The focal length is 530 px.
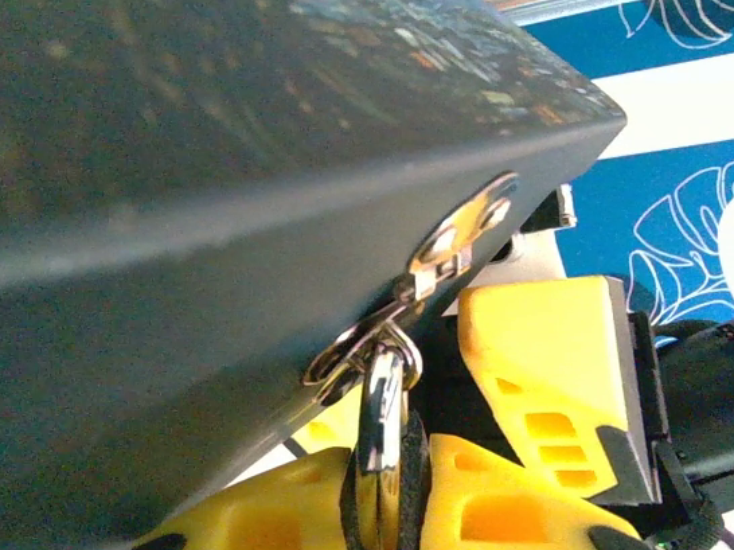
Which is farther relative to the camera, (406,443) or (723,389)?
(723,389)

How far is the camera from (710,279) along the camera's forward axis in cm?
63.0

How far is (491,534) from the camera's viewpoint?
71mm

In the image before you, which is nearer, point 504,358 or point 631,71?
point 504,358

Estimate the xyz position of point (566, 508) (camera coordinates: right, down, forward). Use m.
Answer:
(0.026, 0.030, 0.067)

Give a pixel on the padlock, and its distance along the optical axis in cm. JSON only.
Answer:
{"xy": [379, 445], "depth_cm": 7.1}

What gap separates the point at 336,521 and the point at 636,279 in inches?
26.71

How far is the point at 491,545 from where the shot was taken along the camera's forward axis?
6.0cm

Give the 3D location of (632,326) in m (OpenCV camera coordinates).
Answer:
(0.084, 0.016, 0.165)

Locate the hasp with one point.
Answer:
[464,230]

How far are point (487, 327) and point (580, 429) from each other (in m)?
0.029

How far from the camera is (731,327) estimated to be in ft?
0.708

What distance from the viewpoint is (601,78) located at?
0.696 metres

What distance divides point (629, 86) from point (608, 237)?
0.671 ft

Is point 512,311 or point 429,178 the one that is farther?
point 512,311

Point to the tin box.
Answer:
(217, 156)

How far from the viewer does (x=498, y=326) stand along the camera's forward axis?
10.6cm

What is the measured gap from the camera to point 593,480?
0.391ft

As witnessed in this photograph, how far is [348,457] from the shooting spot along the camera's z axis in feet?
0.275

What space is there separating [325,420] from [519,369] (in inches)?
2.03
